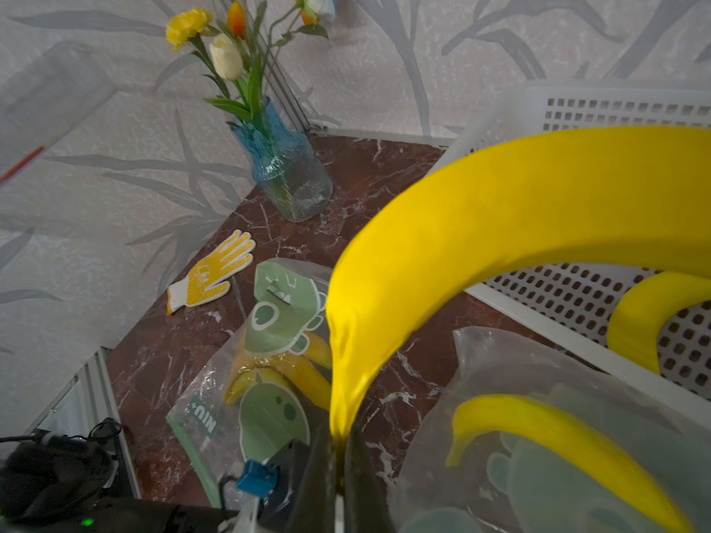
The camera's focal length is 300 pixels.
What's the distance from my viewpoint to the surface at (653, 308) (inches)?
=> approx. 11.0 inches
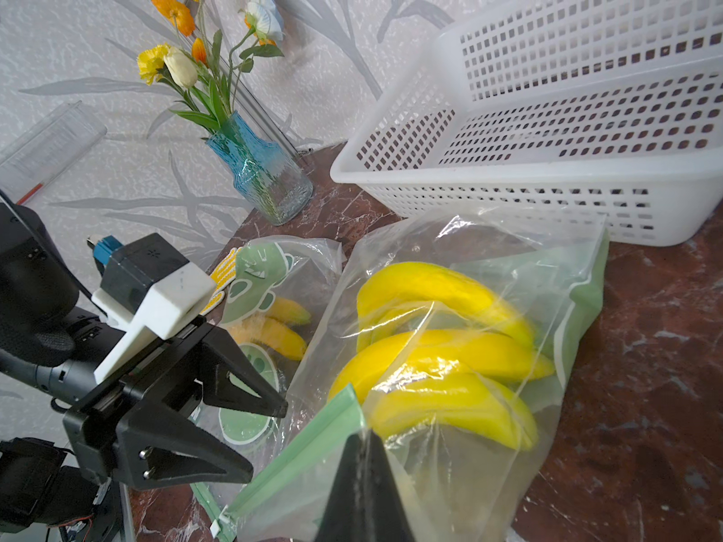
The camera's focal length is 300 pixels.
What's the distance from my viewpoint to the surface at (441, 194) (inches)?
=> approx. 11.2 inches
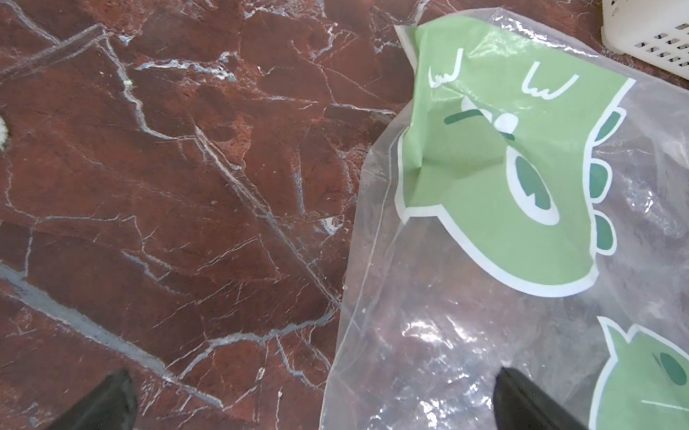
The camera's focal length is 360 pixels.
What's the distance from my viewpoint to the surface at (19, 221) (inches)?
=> approx. 6.2 inches
